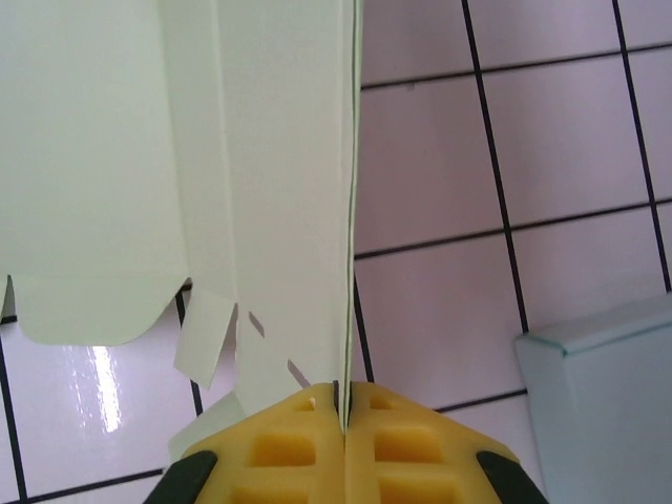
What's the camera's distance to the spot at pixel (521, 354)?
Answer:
24.9 centimeters
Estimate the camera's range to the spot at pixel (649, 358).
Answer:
21.6 centimeters
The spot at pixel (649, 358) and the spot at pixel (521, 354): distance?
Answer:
6.3 centimeters
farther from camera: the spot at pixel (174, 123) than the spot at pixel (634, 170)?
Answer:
nope
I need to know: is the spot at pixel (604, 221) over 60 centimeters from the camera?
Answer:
nope
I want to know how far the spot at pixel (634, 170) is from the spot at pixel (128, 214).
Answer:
30.4 centimeters
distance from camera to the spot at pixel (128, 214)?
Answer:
21.0 centimeters
